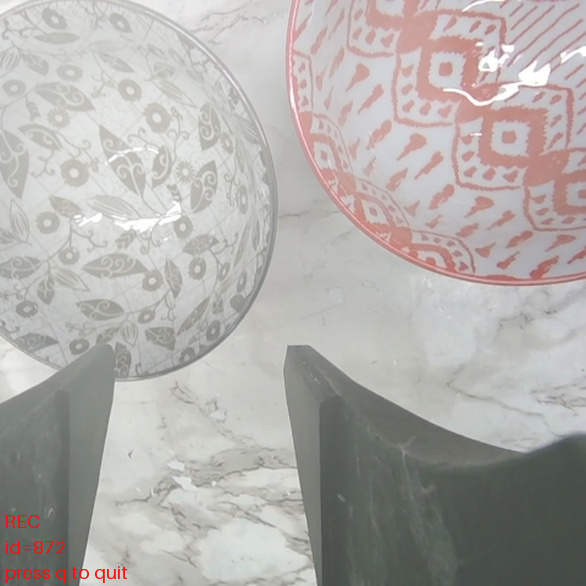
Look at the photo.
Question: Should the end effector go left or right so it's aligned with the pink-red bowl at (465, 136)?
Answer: right

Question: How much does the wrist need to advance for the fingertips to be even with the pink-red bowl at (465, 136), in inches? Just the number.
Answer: 2.3

